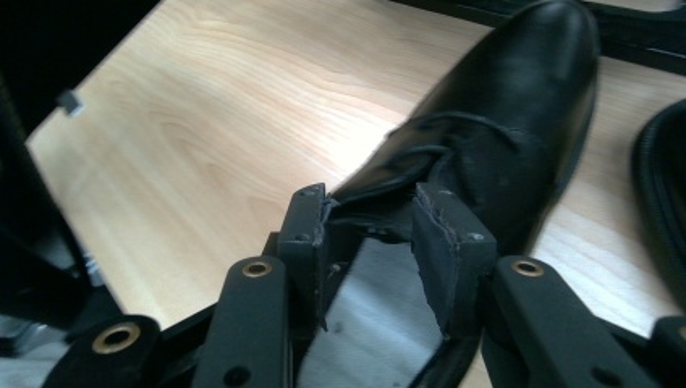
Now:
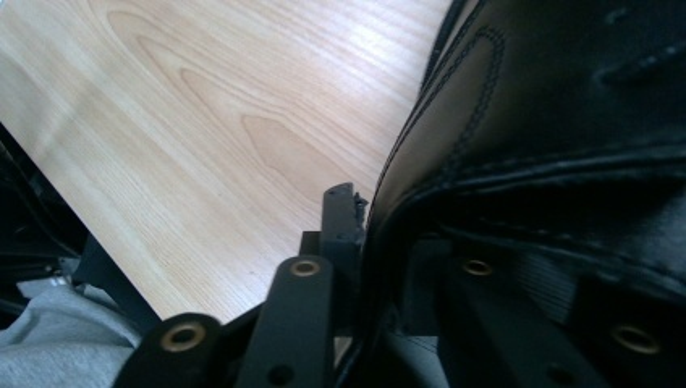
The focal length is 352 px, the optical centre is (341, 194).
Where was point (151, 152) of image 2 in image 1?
[173, 221]
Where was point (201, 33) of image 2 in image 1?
[228, 141]
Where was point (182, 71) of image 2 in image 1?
[209, 166]
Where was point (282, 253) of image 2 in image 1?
hidden
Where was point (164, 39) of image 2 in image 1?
[200, 143]
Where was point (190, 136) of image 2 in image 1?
[207, 210]
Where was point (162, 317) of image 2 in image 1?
hidden
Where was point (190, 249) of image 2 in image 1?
[190, 297]
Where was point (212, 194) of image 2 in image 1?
[217, 254]
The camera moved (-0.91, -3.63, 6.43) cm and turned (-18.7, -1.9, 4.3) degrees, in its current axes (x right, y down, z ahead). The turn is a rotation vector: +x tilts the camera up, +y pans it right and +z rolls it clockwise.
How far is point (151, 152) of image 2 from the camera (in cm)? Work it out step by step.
In image 1: (173, 221)
Lens distortion: small
Without the rotation = (173, 221) rotated by (18.7, 1.9, -4.3) degrees = (182, 117)
Disparity in y = 117 - 152 = -35 px
Pixels from centre = 117 - 194 = -77 px
Depth = (focal length * move down - pixels from centre * move ahead) / disparity = (352 * (-3.63) - (-77) * 6.43) / (-35) = (-1277.76 - (-495.11)) / (-35) = -782.65 / (-35) = 22.4 cm
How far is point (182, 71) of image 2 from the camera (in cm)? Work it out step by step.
In image 1: (209, 166)
Lens distortion: small
Without the rotation = (209, 166) rotated by (18.7, 1.9, -4.3) degrees = (206, 55)
Disparity in x = 206 - 182 = 24 px
Pixels from centre = 206 - 341 = -135 px
Depth = (focal length * move right - pixels from centre * move ahead) / disparity = (352 * (-0.91) - (-135) * 6.43) / 24 = (-320.32 - (-868.05)) / 24 = 547.73 / 24 = 22.8 cm
